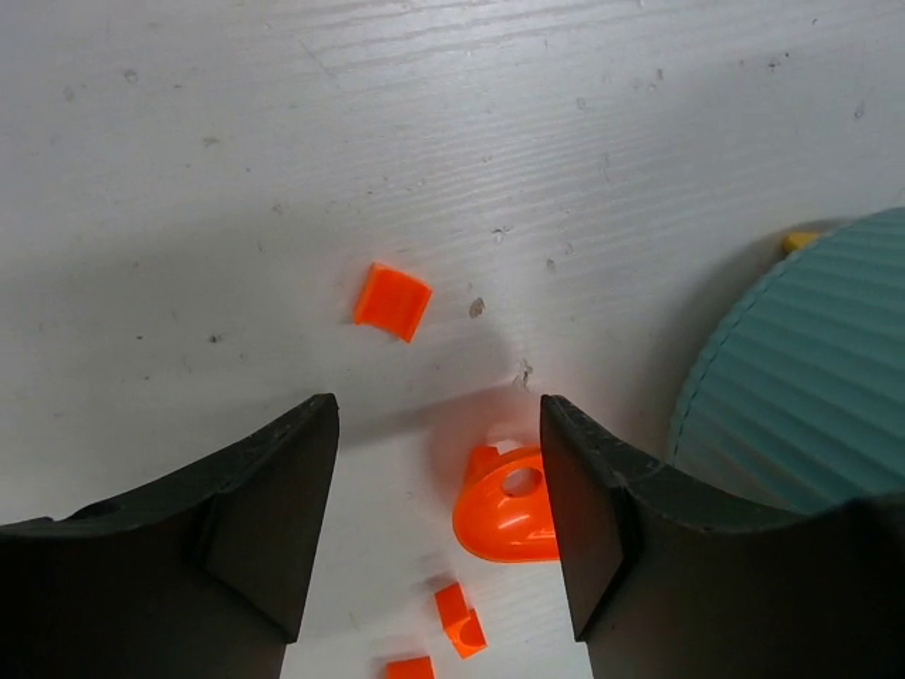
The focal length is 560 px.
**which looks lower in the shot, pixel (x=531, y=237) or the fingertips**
The fingertips

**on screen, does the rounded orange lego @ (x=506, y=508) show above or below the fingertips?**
Below

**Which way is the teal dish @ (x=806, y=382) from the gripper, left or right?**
right

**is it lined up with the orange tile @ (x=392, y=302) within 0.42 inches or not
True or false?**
False

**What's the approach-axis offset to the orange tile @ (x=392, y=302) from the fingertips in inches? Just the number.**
0.8

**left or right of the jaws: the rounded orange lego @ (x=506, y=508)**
right

